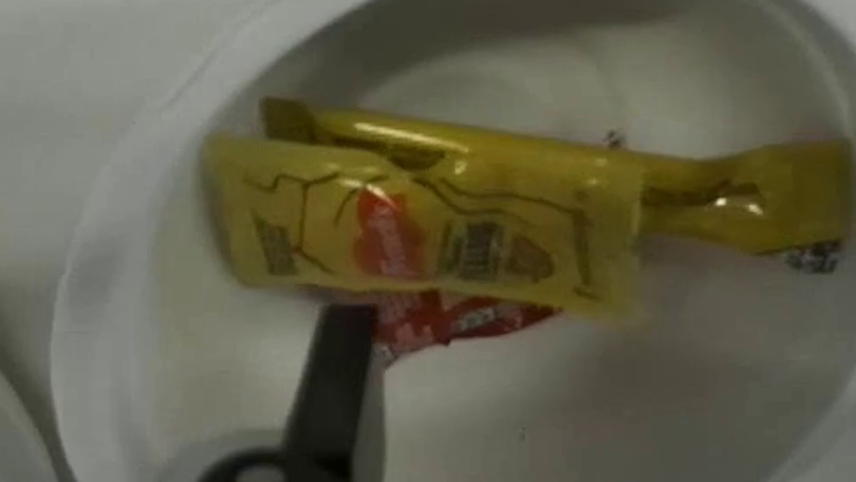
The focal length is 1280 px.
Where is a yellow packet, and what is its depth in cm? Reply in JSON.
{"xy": [471, 223], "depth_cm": 23.7}
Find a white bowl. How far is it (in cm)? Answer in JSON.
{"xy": [573, 16], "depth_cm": 24.6}
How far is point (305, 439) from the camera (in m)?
0.125
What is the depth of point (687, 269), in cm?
28.2
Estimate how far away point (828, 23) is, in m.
0.202
